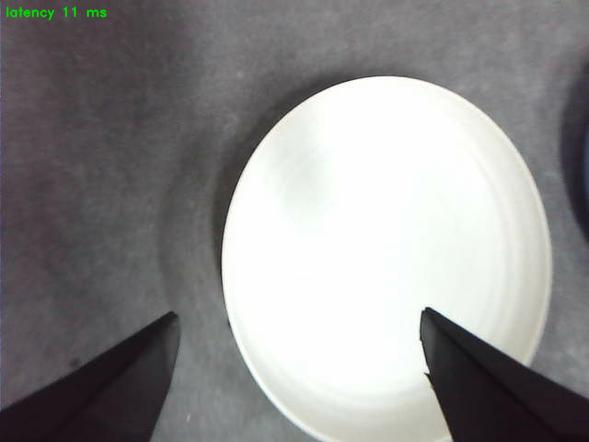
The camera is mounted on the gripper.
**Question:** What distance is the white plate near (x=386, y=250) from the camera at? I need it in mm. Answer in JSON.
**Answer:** {"answer_mm": 249}

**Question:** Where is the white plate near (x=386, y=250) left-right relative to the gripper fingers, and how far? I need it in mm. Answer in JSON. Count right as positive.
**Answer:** {"right_mm": 50}

